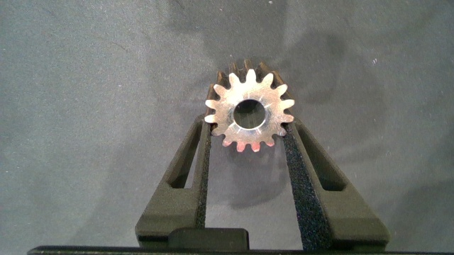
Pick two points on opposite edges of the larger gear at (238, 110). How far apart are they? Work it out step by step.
Real size ~ 3.6 cm
Edges: (212, 109), (284, 112)
Apparent size = sqrt((284 - 212)**2 + (112 - 109)**2) = 72 px
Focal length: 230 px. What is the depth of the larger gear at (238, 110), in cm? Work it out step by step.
Distance from the camera = focal length * real size / apparent size = 230 * 3.6 / 72 = 11.5 cm
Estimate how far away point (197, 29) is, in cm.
12.0
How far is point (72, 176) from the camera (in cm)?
17.1
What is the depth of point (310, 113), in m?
0.14
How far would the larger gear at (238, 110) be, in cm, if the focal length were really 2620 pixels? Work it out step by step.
Distance from the camera = focal length * real size / apparent size = 2620 * 3.6 / 72 = 131.0 cm
